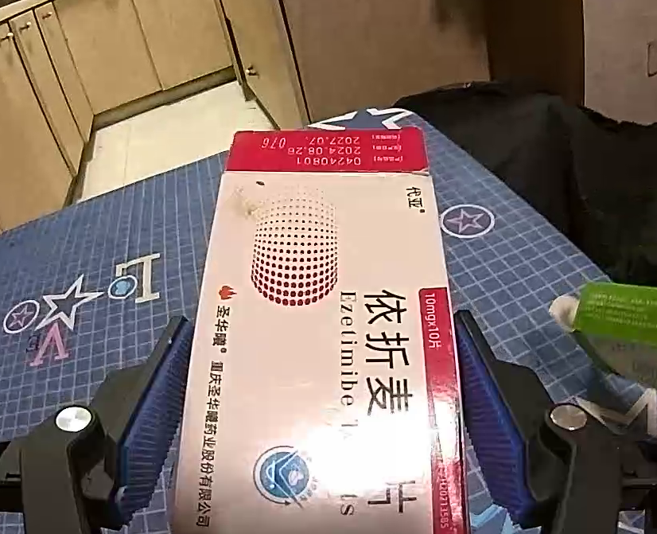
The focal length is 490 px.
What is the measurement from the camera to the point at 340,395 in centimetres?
9.9

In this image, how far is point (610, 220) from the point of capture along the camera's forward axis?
2.454ft

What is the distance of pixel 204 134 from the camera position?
6.338ft

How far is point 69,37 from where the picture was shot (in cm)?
197.1

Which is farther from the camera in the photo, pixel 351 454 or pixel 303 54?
pixel 303 54

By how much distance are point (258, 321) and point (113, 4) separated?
8.050 ft

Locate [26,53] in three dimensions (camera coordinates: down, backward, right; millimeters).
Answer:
(-714, -1367, -1079)

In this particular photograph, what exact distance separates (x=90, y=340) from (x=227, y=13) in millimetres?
1800

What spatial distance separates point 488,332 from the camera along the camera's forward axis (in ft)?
0.900

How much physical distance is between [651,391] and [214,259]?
23.4cm

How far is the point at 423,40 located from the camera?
104.7 cm

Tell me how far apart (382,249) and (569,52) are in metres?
1.023

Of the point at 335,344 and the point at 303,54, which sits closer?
the point at 335,344

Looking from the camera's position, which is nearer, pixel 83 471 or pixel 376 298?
pixel 83 471

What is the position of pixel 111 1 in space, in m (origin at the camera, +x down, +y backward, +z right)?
(-1.250, -1.937, -1.061)

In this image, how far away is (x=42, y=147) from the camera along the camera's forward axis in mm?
1398

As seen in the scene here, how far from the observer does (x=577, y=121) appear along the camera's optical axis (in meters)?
0.765

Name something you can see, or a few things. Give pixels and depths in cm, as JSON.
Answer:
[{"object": "white-and-red medicine box", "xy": [320, 351], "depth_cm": 10.5}]
